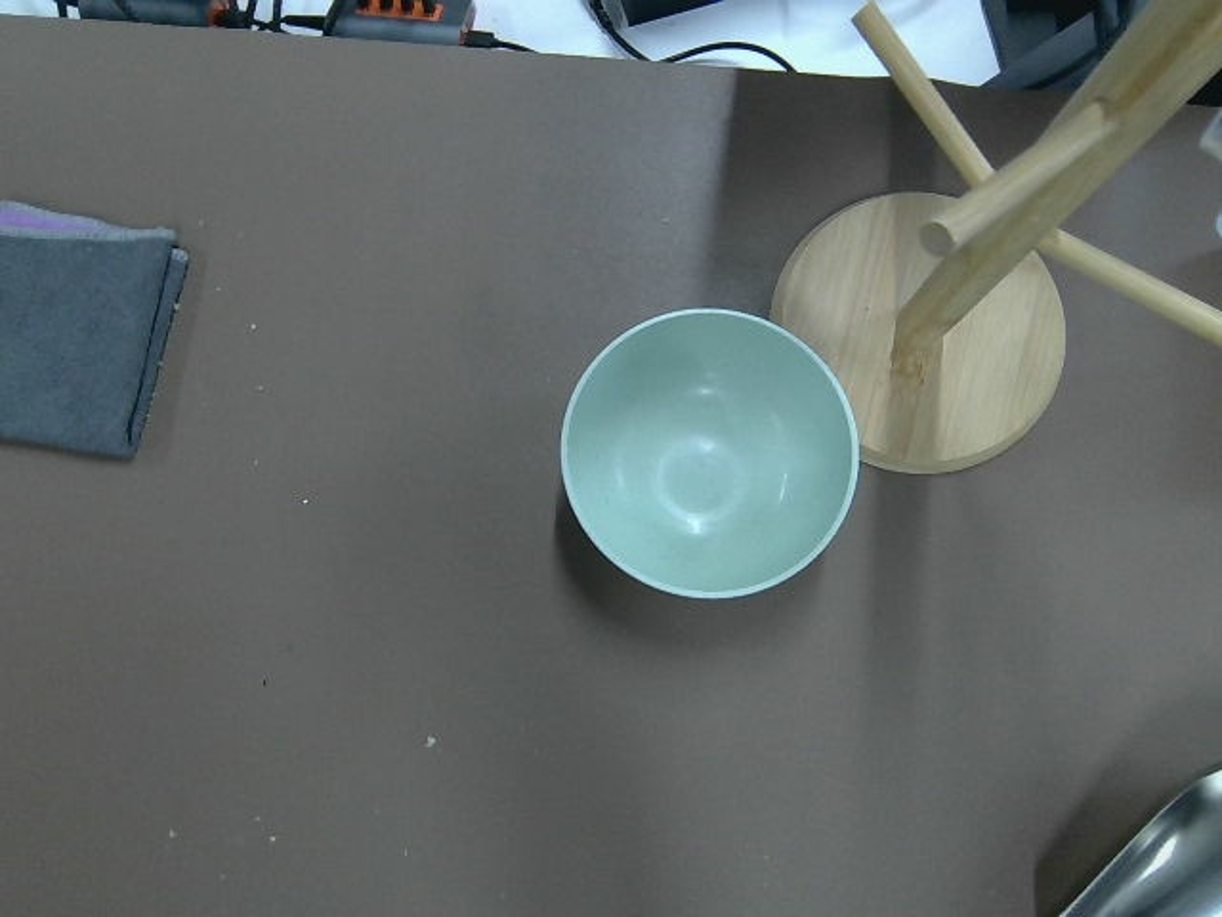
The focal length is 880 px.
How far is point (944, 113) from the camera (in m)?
0.32
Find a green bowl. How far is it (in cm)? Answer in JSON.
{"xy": [711, 430], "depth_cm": 44.7}
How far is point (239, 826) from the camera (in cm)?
43.0
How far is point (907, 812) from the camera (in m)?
0.42
